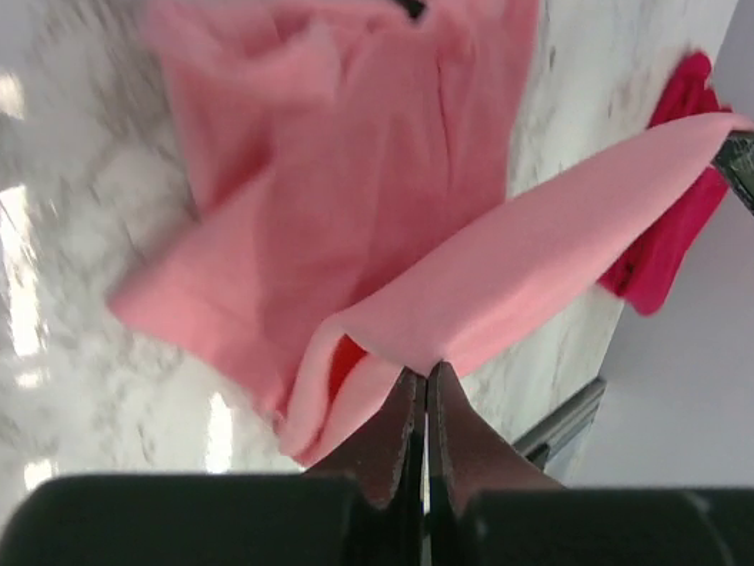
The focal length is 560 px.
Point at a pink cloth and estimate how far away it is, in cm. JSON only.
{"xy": [356, 252], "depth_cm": 26.1}
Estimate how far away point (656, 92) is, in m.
0.534
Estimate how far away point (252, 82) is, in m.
0.185
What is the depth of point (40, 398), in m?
0.184
